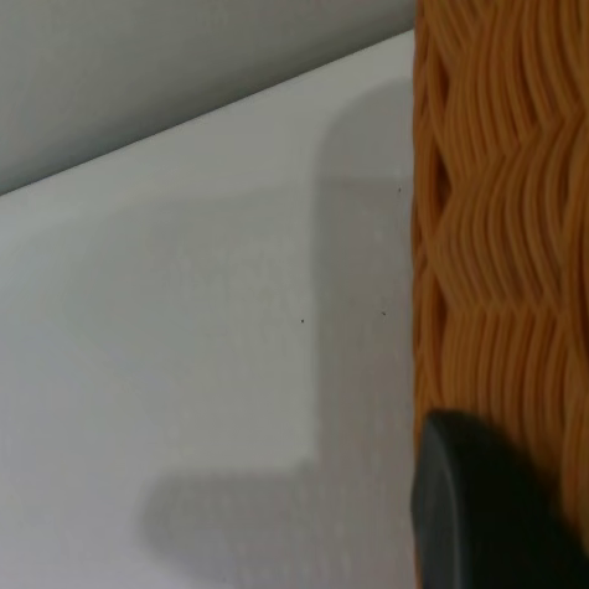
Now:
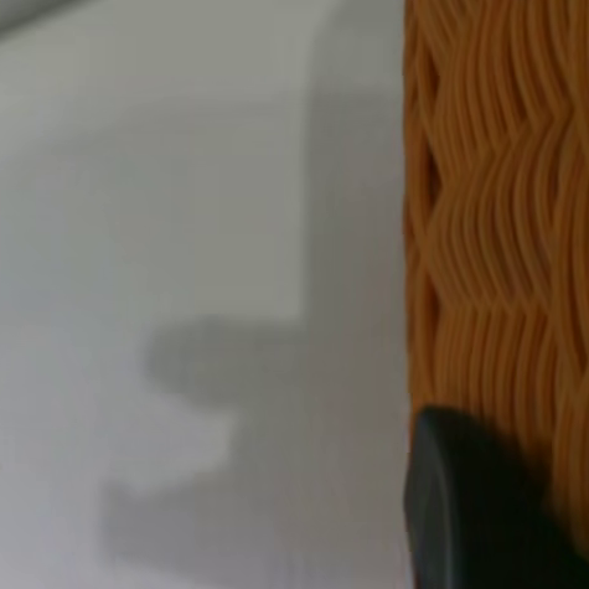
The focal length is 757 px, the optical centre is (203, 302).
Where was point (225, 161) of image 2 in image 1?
[227, 314]
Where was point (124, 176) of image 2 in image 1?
[118, 325]
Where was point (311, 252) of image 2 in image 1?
[320, 417]
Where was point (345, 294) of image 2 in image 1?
[357, 468]
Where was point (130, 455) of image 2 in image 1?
out of view
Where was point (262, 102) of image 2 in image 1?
[269, 254]
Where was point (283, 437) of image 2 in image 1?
out of view
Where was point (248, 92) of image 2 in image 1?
[254, 244]
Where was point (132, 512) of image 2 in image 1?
out of view
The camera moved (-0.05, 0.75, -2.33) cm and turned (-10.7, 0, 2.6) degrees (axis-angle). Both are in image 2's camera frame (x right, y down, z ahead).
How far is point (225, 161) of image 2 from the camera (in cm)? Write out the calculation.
In image 1: (227, 314)
Lens distortion: small
Corrected for the turn = (227, 314) rotated by (10.7, 0, -2.6) degrees = (225, 170)
Shift in y = 170 - 161 = 9 px, too small to triangulate
Estimated depth: about 27.7 cm
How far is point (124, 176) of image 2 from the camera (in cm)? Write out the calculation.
In image 1: (118, 325)
Lens distortion: small
Corrected for the turn = (118, 325) rotated by (10.7, 0, -2.6) degrees = (115, 187)
Shift in y = 187 - 176 = 11 px
Pixels from centre = 187 - 302 = -115 px
Depth = (focal length * move down - pixels from centre * move ahead) / shift = (757 * 0.75 - (-115) * (-2.33)) / 11 = (567.75 - 267.95) / 11 = 299.8 / 11 = 27.3 cm
